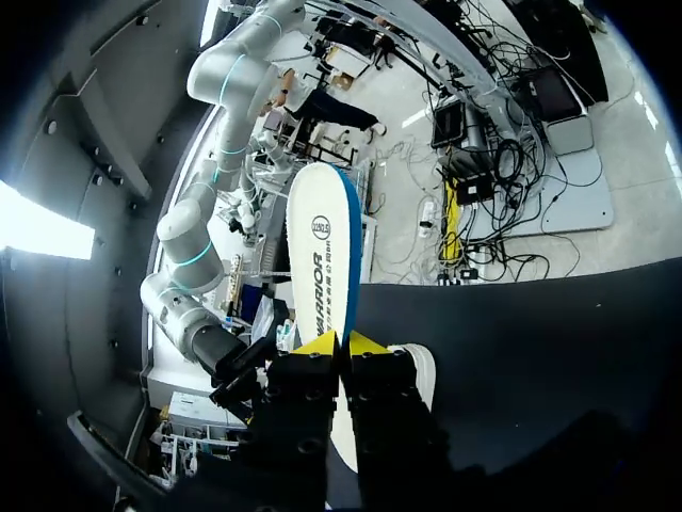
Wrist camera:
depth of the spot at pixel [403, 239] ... 59.0 inches
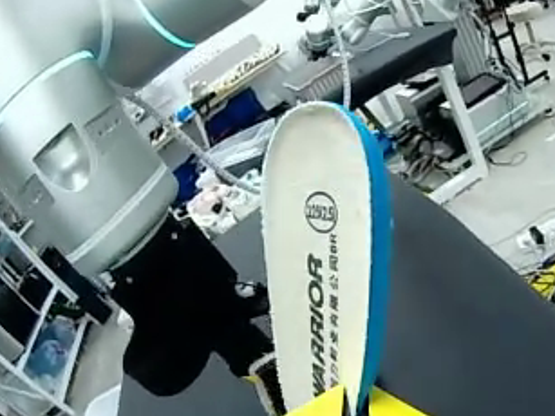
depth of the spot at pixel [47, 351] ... 109.0 inches
